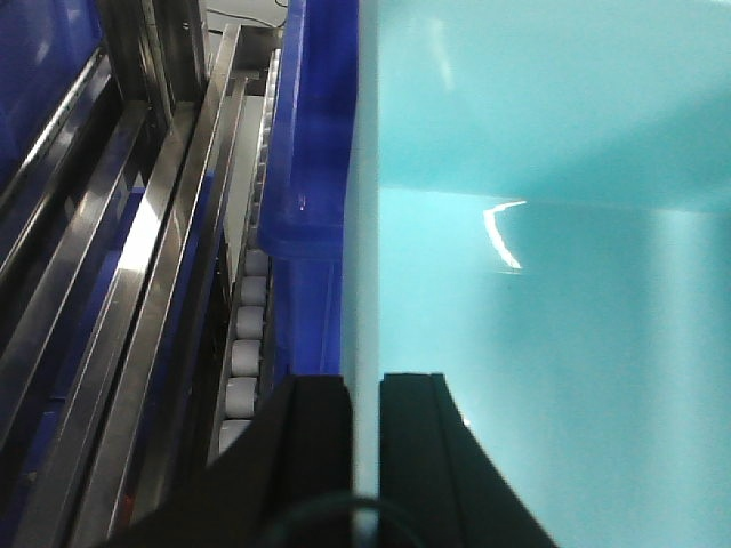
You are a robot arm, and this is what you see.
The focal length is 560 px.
Can you tell how far pixel (521, 154) is from the camera (cm)? A rough figure will do. -> Close to 25 cm.
Say which is nearer to the lens: pixel (589, 474) or pixel (147, 73). -> Pixel (589, 474), by the look of it.
Find a blue bin. Give the pixel, then the depth in cm. -> (547, 285), 23 cm
